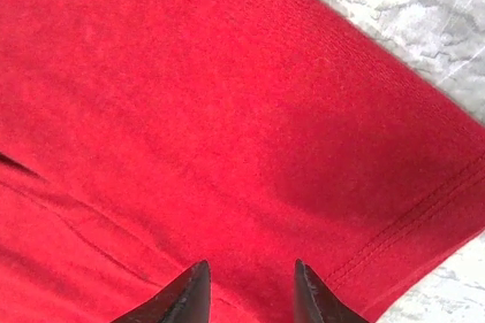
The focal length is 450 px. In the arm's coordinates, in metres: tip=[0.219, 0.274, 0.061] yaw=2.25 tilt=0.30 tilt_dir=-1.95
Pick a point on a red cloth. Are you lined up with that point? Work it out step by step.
Red cloth: pixel (116, 115)
Where the gripper would land: (270, 200)
Error right in the picture ≈ -0.059 m
Error up in the picture ≈ 0.034 m
Picture right, in the arm's axes = (cos(yaw), sin(yaw)) = (cos(2.25), sin(2.25)) = (-0.628, 0.778)
Picture up, in the arm's axes = (-sin(yaw), cos(yaw)) = (-0.778, -0.628)
Move = error right × picture right + error up × picture up = -0.059 × (-0.628, 0.778) + 0.034 × (-0.778, -0.628) = (0.011, -0.067) m
Target = tip + move = (0.219, 0.274) + (0.011, -0.067) = (0.230, 0.207) m
Distance to move = √(0.011² + (-0.067)²) = 0.068 m
Lined up (within 0.02 m)? 0.068 ≥ 0.02, so no
